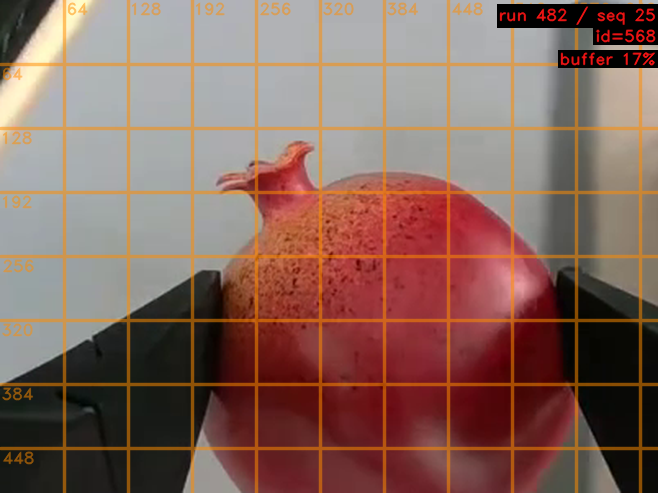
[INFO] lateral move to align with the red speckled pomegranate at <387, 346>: Left 0.004 metres
